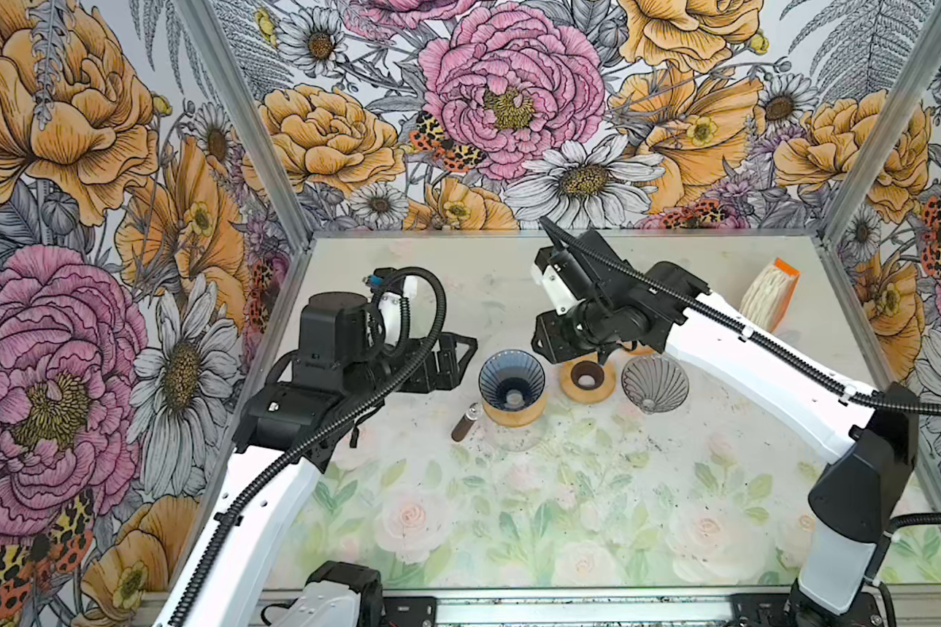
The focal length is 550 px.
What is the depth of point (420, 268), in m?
0.590
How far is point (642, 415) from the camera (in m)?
0.962
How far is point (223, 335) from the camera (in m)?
0.982
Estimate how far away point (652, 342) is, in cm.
56.2
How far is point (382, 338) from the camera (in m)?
0.658
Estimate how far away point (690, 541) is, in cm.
83.2
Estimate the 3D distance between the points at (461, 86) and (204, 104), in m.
0.431
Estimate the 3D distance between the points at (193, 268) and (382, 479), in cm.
45.7
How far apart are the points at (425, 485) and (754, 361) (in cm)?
59.5
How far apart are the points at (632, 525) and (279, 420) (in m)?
0.569
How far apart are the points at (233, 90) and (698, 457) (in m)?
1.016
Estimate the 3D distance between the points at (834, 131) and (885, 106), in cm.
9.3
